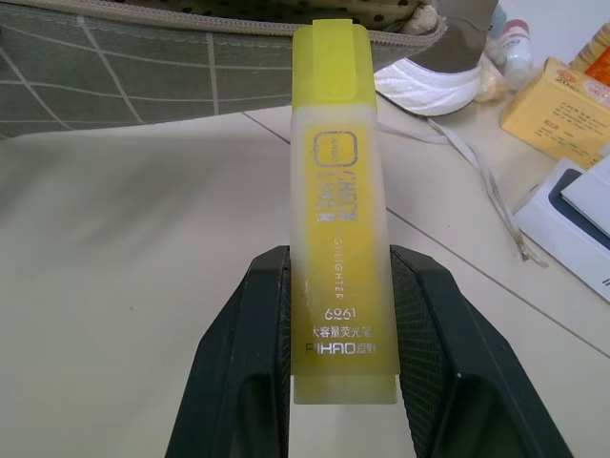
farther from viewpoint the surface at [546, 309] vs the surface at [351, 272]: surface at [546, 309]
farther from viewpoint the surface at [570, 69] vs the surface at [532, 207]: surface at [570, 69]
farther from viewpoint the surface at [324, 118] vs the surface at [568, 176]: surface at [568, 176]
real distance the surface at [570, 69] to the surface at [546, 309] (centimetres): 25.4
the surface at [553, 251] camera distance (centimetres): 28.5
line length the surface at [568, 176] to the surface at [532, 207] (centimetres): 5.8
the surface at [351, 272] to the surface at [324, 118] dist (centimetres): 4.2
